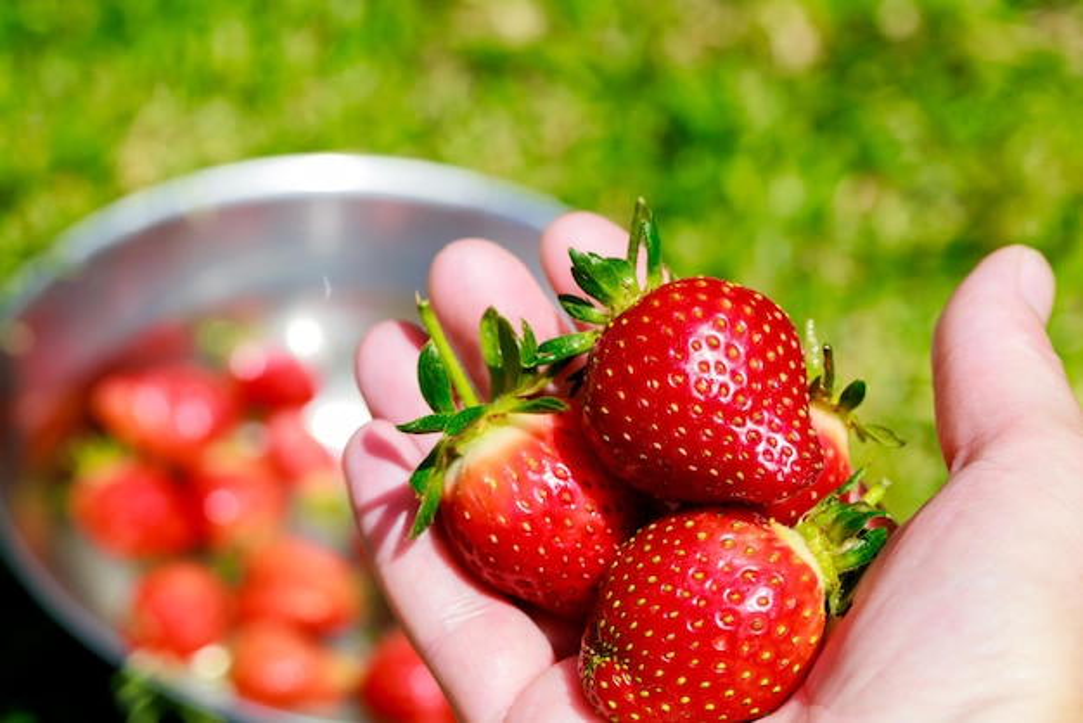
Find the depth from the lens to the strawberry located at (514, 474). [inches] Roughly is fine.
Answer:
13
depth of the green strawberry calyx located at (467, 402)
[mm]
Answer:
346
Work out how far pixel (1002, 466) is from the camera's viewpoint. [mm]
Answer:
328
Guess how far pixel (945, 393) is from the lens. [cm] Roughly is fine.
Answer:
35
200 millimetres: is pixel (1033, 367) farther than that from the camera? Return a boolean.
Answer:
True
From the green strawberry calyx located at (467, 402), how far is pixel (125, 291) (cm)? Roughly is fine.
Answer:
19
